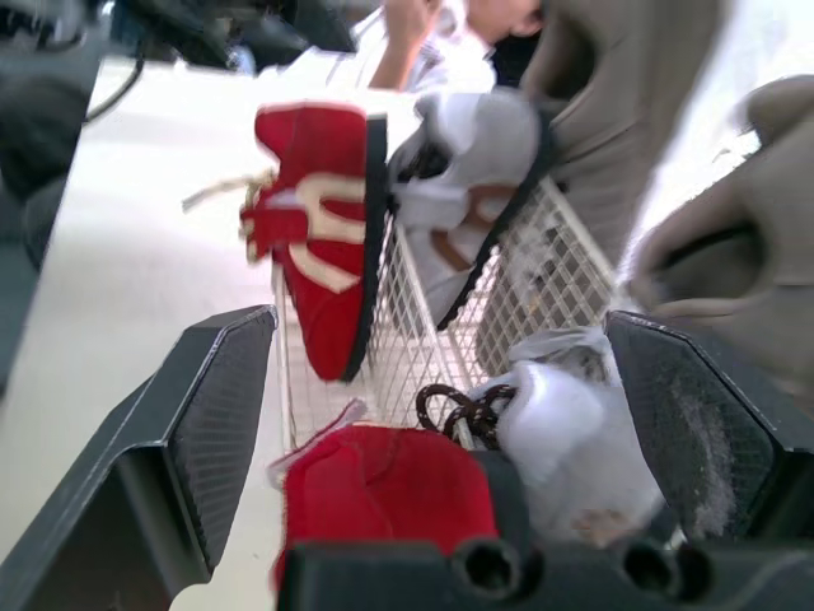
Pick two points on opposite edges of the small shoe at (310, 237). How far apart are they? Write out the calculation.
Real span ≈ 12.5 cm
Endpoints: (302, 330), (323, 103)
Span in pixels = √((323 - 302)² + (330 - 103)²) = 228 px
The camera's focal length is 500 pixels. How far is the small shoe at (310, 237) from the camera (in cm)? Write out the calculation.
Distance = focal length × real span / span in pixels = 500 × 12.5 / 228 = 27.4 cm
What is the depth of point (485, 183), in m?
0.260
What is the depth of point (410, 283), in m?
0.280
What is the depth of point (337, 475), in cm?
14.4
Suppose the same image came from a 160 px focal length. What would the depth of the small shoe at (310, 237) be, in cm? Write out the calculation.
Distance = focal length × real span / span in pixels = 160 × 12.5 / 228 = 8.8 cm
